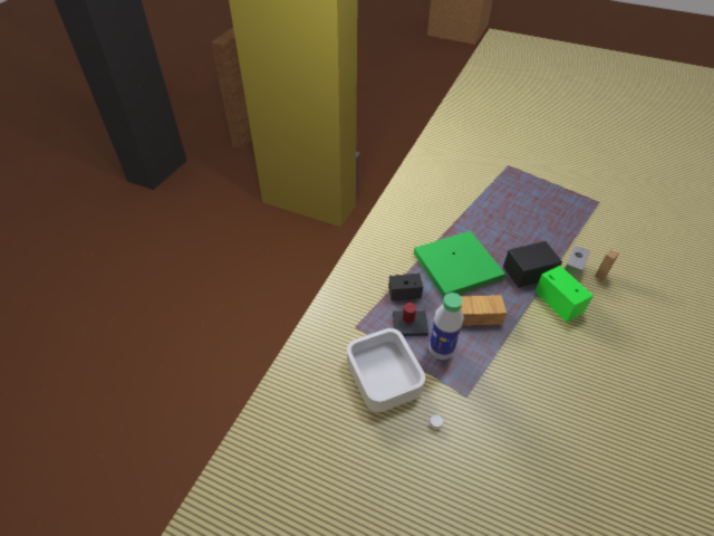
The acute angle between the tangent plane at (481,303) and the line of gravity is 90 deg.
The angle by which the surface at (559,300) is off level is 89 deg.
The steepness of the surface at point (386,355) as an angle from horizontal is 0 deg.
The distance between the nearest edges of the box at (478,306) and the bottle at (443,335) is 3.9 cm.
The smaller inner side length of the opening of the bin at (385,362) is 9.0 cm.
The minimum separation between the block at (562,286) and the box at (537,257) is 1.0 cm.
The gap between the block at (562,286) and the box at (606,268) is 9.1 cm.
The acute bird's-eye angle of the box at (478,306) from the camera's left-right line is 2 deg.
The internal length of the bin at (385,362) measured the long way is 11.2 cm.
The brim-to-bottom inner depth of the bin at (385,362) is 3.1 cm.
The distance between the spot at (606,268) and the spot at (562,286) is 13.0 cm.
